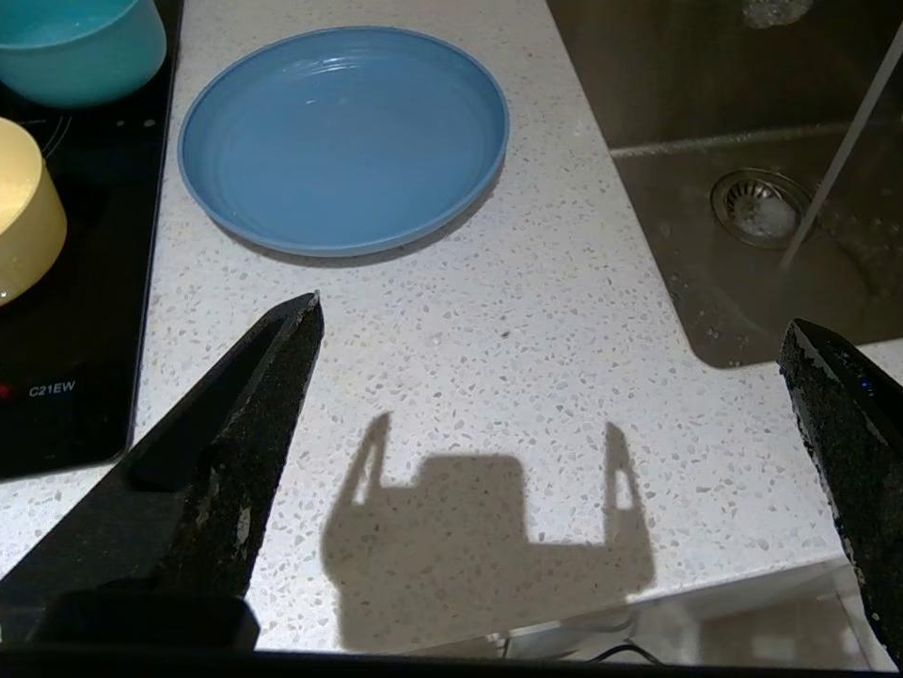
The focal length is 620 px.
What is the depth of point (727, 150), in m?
0.742
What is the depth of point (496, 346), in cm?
32.7
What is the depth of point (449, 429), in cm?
30.2
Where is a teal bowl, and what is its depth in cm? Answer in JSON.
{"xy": [72, 53], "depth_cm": 37.0}
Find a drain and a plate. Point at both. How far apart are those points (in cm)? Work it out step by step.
Drain: pixel (758, 199), depth ≈ 71.0 cm
Plate: pixel (344, 139), depth ≈ 40.2 cm
Offset across the image ≈ 40.5 cm
Depth offset = 71.0 - 40.2 = 30.8 cm
Distance = √(offset across the image² + depth offset²) = √(40.5² + 30.8²) = 50.9 cm
